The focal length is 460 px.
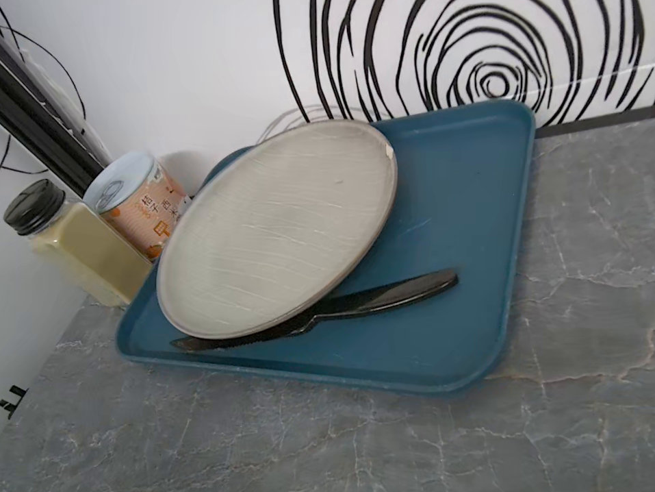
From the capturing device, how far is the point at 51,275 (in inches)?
20.25

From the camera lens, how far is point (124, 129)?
525mm

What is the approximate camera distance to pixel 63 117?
54.2 cm

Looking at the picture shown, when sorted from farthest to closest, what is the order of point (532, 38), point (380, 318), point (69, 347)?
point (69, 347)
point (532, 38)
point (380, 318)

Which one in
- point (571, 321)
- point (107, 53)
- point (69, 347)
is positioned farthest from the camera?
point (107, 53)

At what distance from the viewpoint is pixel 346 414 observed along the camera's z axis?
0.250 meters

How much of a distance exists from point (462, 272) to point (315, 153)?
0.586 ft

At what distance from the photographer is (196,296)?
1.164 feet

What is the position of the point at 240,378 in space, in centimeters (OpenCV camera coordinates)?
(-5.6, 8.4, 30.6)

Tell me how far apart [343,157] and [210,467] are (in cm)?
23.0

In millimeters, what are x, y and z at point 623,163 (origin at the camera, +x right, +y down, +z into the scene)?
(181, -46, 269)

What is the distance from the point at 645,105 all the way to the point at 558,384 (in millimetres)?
222

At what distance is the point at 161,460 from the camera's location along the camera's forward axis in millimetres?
293

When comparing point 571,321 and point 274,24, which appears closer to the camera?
point 571,321

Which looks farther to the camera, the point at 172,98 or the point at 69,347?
the point at 172,98

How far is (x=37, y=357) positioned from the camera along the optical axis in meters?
0.489

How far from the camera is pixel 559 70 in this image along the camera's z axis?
32.9cm

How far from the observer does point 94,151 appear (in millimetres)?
552

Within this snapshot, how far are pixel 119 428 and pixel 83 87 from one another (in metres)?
0.331

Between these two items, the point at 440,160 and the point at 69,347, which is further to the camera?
the point at 69,347

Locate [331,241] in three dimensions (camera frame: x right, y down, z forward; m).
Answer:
(0.005, -0.001, 0.328)

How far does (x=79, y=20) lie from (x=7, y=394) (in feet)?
1.075

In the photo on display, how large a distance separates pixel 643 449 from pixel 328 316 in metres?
0.181
